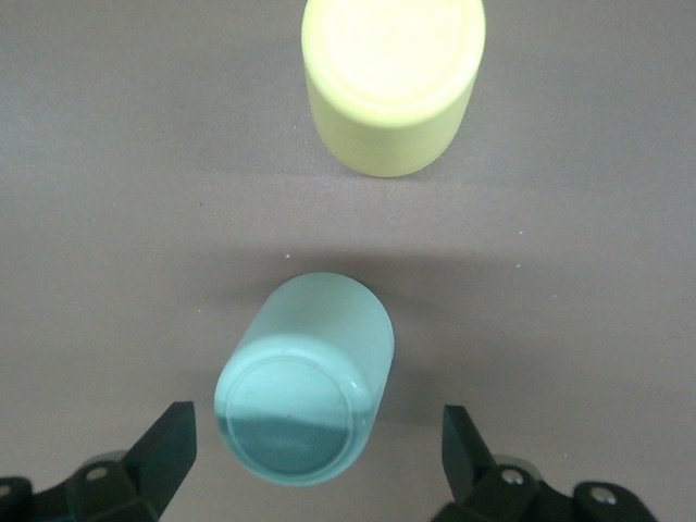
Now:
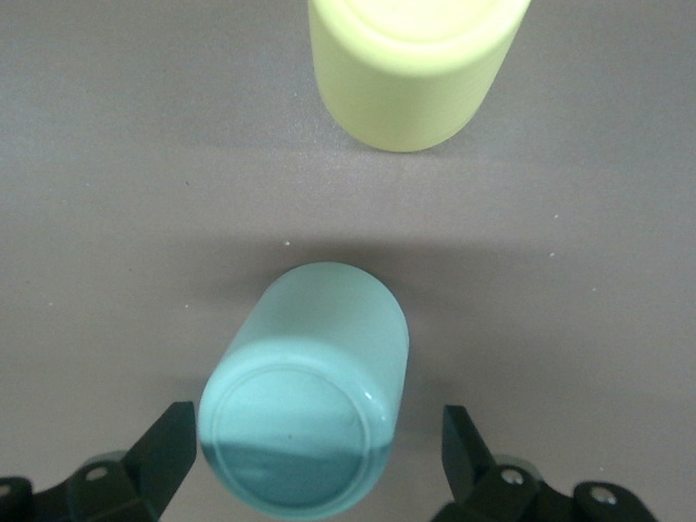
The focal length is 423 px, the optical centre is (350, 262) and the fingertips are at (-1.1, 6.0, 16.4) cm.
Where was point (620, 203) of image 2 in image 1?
[576, 221]
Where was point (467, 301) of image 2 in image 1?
[445, 306]
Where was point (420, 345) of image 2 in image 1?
[404, 344]
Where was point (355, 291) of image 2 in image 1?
[345, 297]
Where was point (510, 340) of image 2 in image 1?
[484, 340]
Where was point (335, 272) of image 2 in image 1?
[329, 281]
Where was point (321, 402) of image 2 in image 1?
[314, 387]
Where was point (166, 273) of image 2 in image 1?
[182, 282]
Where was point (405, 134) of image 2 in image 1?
[387, 165]
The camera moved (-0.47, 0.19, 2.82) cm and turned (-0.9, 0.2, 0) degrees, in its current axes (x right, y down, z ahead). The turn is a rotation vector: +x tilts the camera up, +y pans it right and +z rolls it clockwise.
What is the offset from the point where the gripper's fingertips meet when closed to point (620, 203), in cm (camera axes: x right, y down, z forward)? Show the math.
Same point in image 1: (576, 221)
Lens distortion: small
Corrected for the turn = (576, 221) rotated by (0.9, -0.2, 0) degrees = (574, 214)
Disparity in x = 574 - 620 = -46 px
Pixels from centre = 574 - 350 = 224 px
Depth = (focal length * move right - pixels from centre * move ahead) / disparity = (423 * (-0.47) - 224 * 2.82) / (-46) = (-198.81 - 631.68) / (-46) = -830.49 / (-46) = 18.1 cm
Right of the camera: about 11.7 cm
Down from the camera: about -2.6 cm
From the fingertips = (right, down, depth) - fingertips = (11.7, -2.6, 18.1) - (-1.1, 6.0, 16.4) = (12.8, -8.6, 1.7) cm
Would the fingertips close on that exact spot? no
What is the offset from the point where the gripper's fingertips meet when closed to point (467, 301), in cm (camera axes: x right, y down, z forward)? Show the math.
Same point in image 1: (445, 306)
Lens distortion: small
Corrected for the turn = (445, 306) rotated by (0.9, -0.2, 0) degrees = (443, 299)
Disparity in x = 443 - 467 = -24 px
Pixels from centre = 443 - 350 = 93 px
Depth = (focal length * move right - pixels from centre * move ahead) / disparity = (423 * (-0.47) - 93 * 2.82) / (-24) = (-198.81 - 262.26) / (-24) = -461.07 / (-24) = 19.2 cm
Right of the camera = (x - centre x) * depth / focal length = (467 - 350) * 19.2 / 423 = 5.3 cm
Down from the camera = (y - centre y) * depth / focal length = (301 - 262) * 19.2 / 423 = 1.8 cm
From the fingertips = (right, down, depth) - fingertips = (5.3, 1.8, 19.2) - (-1.1, 6.0, 16.4) = (6.4, -4.2, 2.8) cm
Would the fingertips close on that exact spot? no
